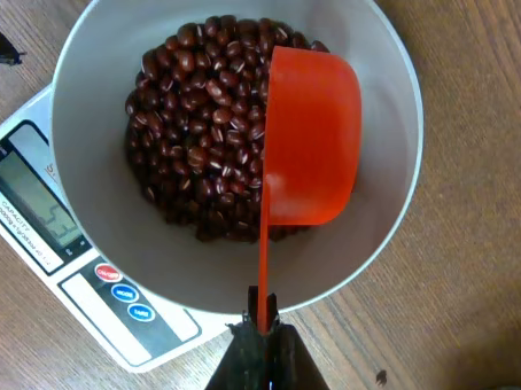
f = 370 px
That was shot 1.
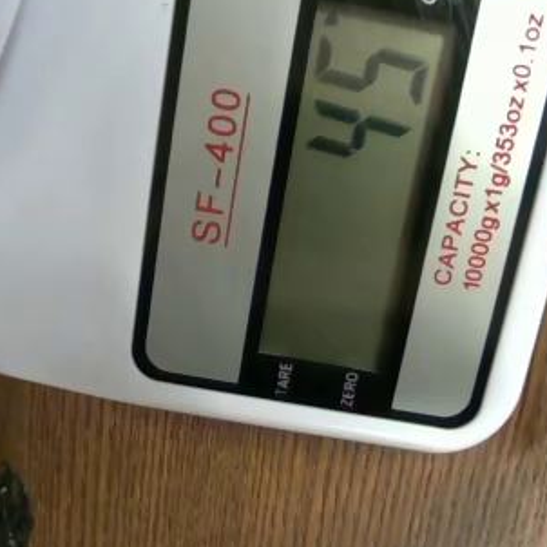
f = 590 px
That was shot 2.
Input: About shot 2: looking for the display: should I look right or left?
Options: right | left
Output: right
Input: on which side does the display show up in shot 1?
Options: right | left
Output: left
